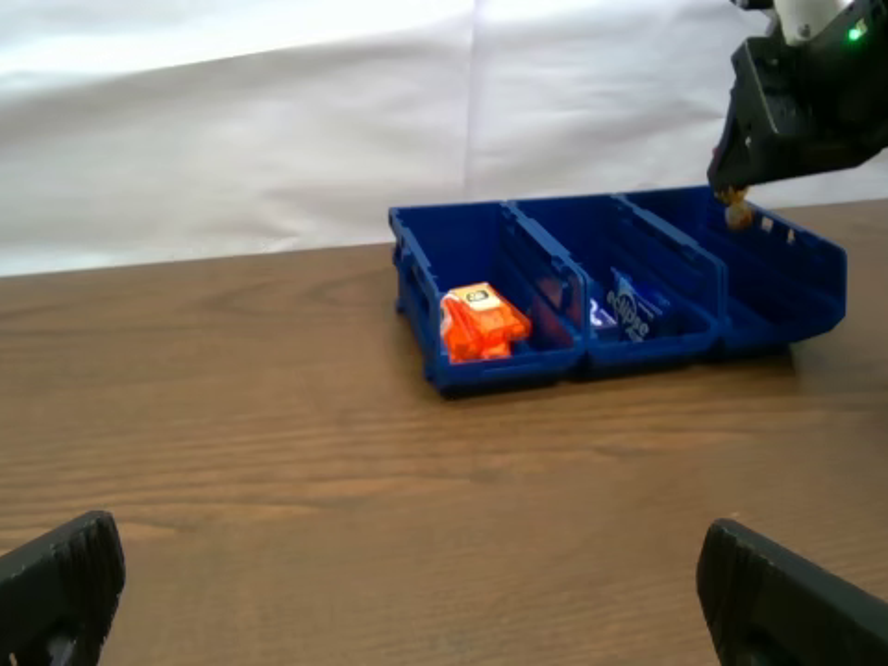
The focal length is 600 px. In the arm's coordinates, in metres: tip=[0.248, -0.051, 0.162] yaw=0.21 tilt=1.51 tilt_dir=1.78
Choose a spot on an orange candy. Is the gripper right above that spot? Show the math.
Orange candy: pixel (487, 324)
Going straight down, the gripper lands: below the picture
Gap right in the picture ≈ 0.043 m
Gap up in the picture ≈ 0.294 m
Picture right, in the arm's axes = (cos(yaw), sin(yaw)) = (cos(0.21), sin(0.21)) = (0.978, 0.208)
Picture up, in the arm's axes = (-sin(yaw), cos(yaw)) = (-0.208, 0.978)
Move = gap right * picture right + gap up * picture up = 0.043 * (0.978, 0.208) + 0.294 * (-0.208, 0.978) = (-0.019, 0.296) m
Target = tip + move = (0.248, -0.051) + (-0.019, 0.296) = (0.229, 0.245) m
Length of the move = sqrt((-0.019)^2 + 0.296^2) = 0.297 m
Lined up (within 0.02 m)? 0.297 >= 0.02, so no
